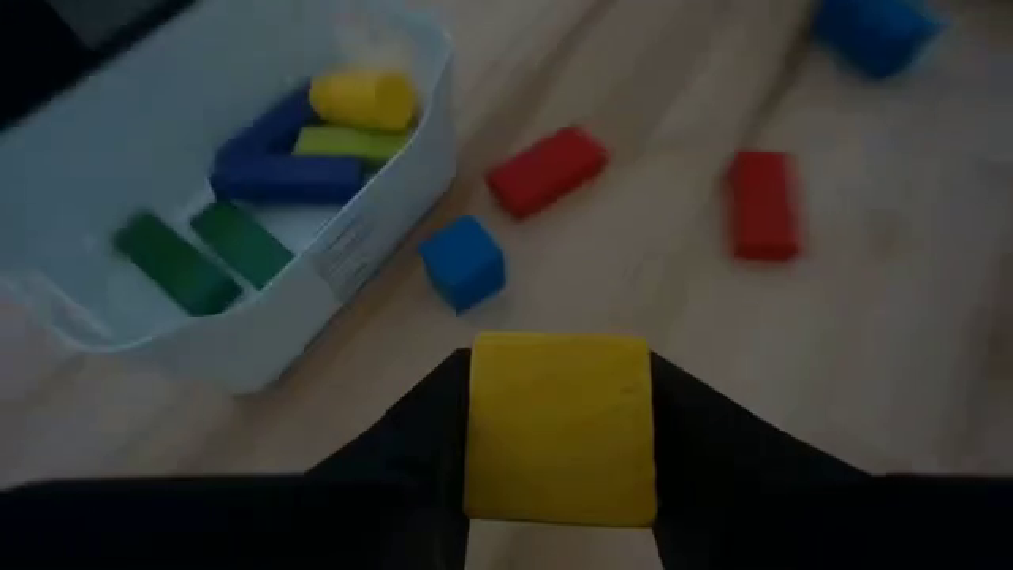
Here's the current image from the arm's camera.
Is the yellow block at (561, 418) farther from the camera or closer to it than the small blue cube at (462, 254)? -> Closer
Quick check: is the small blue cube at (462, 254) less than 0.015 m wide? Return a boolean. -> False
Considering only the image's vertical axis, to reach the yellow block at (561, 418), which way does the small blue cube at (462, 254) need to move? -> Down
